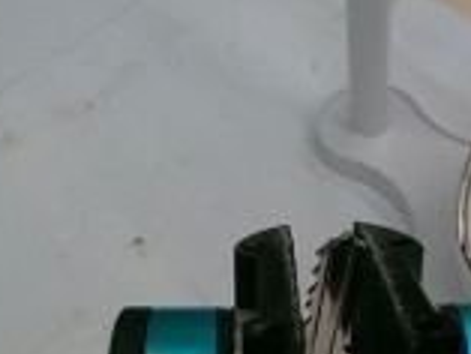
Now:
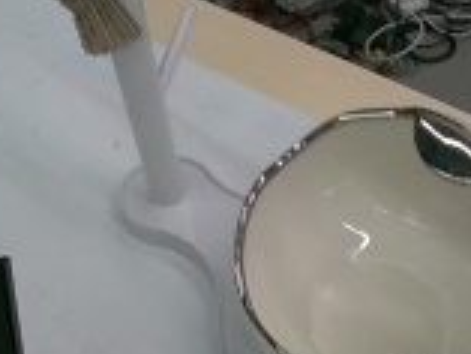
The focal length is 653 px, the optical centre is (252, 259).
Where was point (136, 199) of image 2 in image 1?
[334, 126]
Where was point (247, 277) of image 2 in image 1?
[469, 221]
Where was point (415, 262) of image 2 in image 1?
out of view
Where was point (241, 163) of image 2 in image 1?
[452, 99]
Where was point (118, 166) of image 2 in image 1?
[315, 90]
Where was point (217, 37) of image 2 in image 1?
out of view
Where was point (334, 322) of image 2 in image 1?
out of view
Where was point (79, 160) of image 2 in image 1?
[275, 80]
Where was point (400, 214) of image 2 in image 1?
out of view
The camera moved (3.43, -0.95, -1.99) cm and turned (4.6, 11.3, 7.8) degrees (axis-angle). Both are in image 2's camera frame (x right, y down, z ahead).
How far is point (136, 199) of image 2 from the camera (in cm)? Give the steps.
In image 1: (334, 126)
Lens distortion: small
With the camera's turn undone = (334, 126) rotated by (-4.6, -11.3, -7.8) degrees = (190, 179)
Parallax in x = 190 - 136 = 54 px
Pixels from centre = 190 - 252 = -62 px
Depth = (focal length * move right - pixels from centre * move ahead) / parallax = (653 * 3.43 - (-62) * (-1.99)) / 54 = (2239.79 - 123.38) / 54 = 2116.41 / 54 = 39.2 cm
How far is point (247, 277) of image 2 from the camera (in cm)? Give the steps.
In image 1: (469, 221)
Lens distortion: small
With the camera's turn undone = (469, 221) rotated by (-4.6, -11.3, -7.8) degrees = (330, 255)
Parallax in x = 330 - 247 = 83 px
Pixels from centre = 330 - 252 = 78 px
Depth = (focal length * move right - pixels from centre * move ahead) / parallax = (653 * 3.43 - 78 * (-1.99)) / 83 = (2239.79 - (-155.22)) / 83 = 2395.01 / 83 = 28.9 cm
